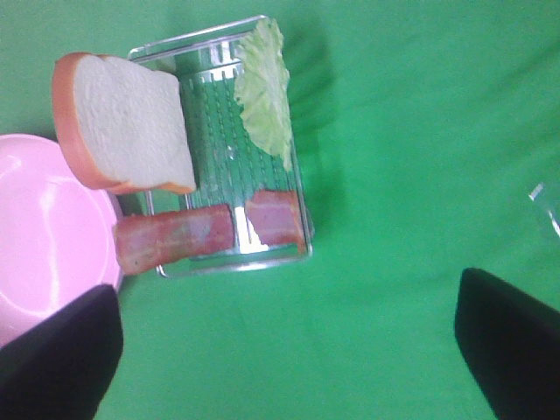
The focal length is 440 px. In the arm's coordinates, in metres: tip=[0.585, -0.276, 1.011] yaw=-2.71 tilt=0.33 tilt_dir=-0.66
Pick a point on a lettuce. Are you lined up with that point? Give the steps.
Lettuce: pixel (261, 87)
Spot straight below the gripper: (319, 207)
Error right in the image ≈ -0.051 m
Error up in the image ≈ 0.104 m
Image right, in the arm's axes = (cos(yaw), sin(yaw)) = (cos(-2.71), sin(-2.71)) = (-0.908, -0.418)
Image up, in the arm's axes = (-sin(yaw), cos(yaw)) = (0.418, -0.908)
Move = error right × image right + error up × image up = -0.051 × (-0.908, -0.418) + 0.104 × (0.418, -0.908) = (0.090, -0.073) m
Target = tip + move = (0.585, -0.276) + (0.090, -0.073) = (0.675, -0.349) m
Length of the move = √(0.090² + (-0.073)²) = 0.116 m
Lined up (within 0.02 m)? 0.116 ≥ 0.02, so no
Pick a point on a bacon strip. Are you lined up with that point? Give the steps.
Bacon strip: pixel (149, 241)
Spot straight below the gripper: (319, 207)
Error right in the image ≈ -0.136 m
Error up in the image ≈ -0.024 m
Image right, in the arm's axes = (cos(yaw), sin(yaw)) = (cos(-2.71), sin(-2.71)) = (-0.908, -0.418)
Image up, in the arm's axes = (-sin(yaw), cos(yaw)) = (0.418, -0.908)
Move = error right × image right + error up × image up = -0.136 × (-0.908, -0.418) + (-0.024) × (0.418, -0.908) = (0.113, 0.079) m
Target = tip + move = (0.585, -0.276) + (0.113, 0.079) = (0.698, -0.197) m
Length of the move = √(0.113² + 0.079²) = 0.138 m
Lined up (within 0.02 m)? 0.138 ≥ 0.02, so no
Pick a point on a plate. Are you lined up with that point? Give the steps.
Plate: pixel (57, 222)
Spot straight below the gripper: (319, 207)
Error right in the image ≈ -0.257 m
Error up in the image ≈ -0.021 m
Image right, in the arm's axes = (cos(yaw), sin(yaw)) = (cos(-2.71), sin(-2.71)) = (-0.908, -0.418)
Image up, in the arm's axes = (-sin(yaw), cos(yaw)) = (0.418, -0.908)
Move = error right × image right + error up × image up = -0.257 × (-0.908, -0.418) + (-0.021) × (0.418, -0.908) = (0.225, 0.126) m
Target = tip + move = (0.585, -0.276) + (0.225, 0.126) = (0.810, -0.150) m
Length of the move = √(0.225² + 0.126²) = 0.258 m
Lined up (within 0.02 m)? 0.258 ≥ 0.02, so no
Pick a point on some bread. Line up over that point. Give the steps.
Bread: pixel (117, 113)
Spot straight below the gripper: (319, 207)
Error right in the image ≈ -0.143 m
Error up in the image ≈ 0.074 m
Image right, in the arm's axes = (cos(yaw), sin(yaw)) = (cos(-2.71), sin(-2.71)) = (-0.908, -0.418)
Image up, in the arm's axes = (-sin(yaw), cos(yaw)) = (0.418, -0.908)
Move = error right × image right + error up × image up = -0.143 × (-0.908, -0.418) + 0.074 × (0.418, -0.908) = (0.161, -0.007) m
Target = tip + move = (0.585, -0.276) + (0.161, -0.007) = (0.746, -0.283) m
Length of the move = √(0.161² + (-0.007)²) = 0.161 m
Lined up already (within 0.02 m)? 0.161 ≥ 0.02, so no
